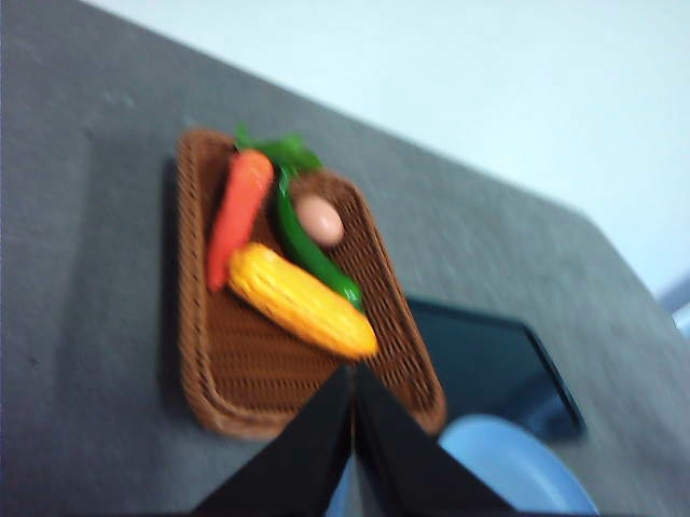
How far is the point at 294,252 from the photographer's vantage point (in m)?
0.457

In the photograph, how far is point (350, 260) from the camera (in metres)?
0.483

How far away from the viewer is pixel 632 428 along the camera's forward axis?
63.0 centimetres

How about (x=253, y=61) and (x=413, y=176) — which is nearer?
(x=253, y=61)

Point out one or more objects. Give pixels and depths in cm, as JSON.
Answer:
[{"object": "red-orange carrot", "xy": [238, 210], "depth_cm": 41.5}, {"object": "pinkish egg", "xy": [320, 221], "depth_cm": 48.3}, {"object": "green pepper", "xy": [307, 248], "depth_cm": 45.7}, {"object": "dark brown wicker basket", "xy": [250, 372], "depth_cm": 36.0}, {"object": "yellow-orange corn", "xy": [303, 301], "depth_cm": 37.7}]

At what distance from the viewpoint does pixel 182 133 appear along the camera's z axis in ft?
1.759

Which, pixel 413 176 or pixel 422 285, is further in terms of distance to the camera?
pixel 413 176

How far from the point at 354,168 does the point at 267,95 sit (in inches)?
6.59

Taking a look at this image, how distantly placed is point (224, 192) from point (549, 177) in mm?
837

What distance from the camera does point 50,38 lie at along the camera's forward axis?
523 mm

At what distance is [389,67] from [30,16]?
48.9 centimetres

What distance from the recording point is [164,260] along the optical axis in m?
0.403

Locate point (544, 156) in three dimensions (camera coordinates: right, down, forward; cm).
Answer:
(40.3, -21.6, 103.4)

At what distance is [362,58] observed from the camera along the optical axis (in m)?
0.771

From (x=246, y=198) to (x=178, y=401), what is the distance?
0.177 metres

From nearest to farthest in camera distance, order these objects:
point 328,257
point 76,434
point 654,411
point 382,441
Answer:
point 382,441
point 76,434
point 328,257
point 654,411

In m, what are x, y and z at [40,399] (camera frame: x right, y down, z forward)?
(-0.181, 0.081, 0.284)

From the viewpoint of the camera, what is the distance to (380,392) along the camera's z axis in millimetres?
103
